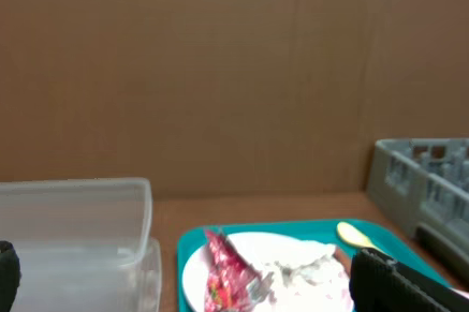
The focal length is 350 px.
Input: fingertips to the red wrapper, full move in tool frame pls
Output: 6 centimeters to the right, then 24 centimeters down, then 20 centimeters forward
